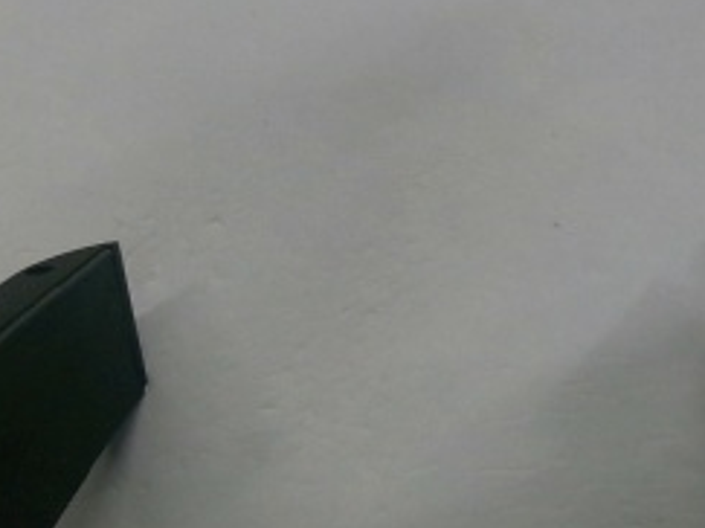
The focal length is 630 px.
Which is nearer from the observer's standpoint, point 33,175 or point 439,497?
point 439,497

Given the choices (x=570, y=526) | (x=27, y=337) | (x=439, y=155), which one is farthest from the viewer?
(x=439, y=155)

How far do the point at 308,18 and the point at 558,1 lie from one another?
0.062m

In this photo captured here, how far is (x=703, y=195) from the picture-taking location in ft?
0.450

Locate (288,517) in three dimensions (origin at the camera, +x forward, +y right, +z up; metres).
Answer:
(0.122, -0.012, -0.050)

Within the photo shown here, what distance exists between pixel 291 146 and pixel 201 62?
3.1cm

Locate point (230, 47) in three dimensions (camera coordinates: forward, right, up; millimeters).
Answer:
(153, -28, 51)

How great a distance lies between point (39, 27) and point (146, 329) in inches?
3.15

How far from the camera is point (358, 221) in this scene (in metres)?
0.139

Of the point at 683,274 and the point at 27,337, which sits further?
the point at 683,274

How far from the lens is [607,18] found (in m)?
0.151

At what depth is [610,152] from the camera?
141mm

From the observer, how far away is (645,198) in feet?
0.452

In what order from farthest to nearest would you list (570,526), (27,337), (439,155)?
1. (439,155)
2. (570,526)
3. (27,337)

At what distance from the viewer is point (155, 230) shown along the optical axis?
141mm

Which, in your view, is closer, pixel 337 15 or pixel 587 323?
pixel 587 323

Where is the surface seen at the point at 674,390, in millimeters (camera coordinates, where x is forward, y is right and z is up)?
(125, 67, -26)

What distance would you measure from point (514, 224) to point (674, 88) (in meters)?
0.053

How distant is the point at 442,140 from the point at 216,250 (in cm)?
5.6

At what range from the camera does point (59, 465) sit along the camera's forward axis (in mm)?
83

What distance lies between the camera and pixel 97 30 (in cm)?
15.6

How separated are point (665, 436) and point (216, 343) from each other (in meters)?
0.095

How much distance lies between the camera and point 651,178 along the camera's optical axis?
139 millimetres
